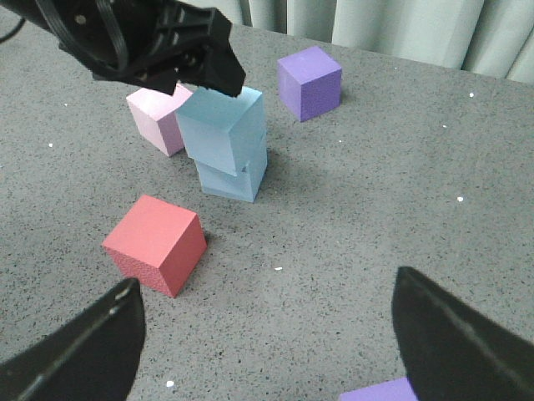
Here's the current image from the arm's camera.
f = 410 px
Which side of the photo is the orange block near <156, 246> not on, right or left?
right
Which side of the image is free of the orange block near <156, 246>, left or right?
right
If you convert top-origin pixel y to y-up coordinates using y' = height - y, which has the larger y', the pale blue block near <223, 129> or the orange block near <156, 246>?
the pale blue block
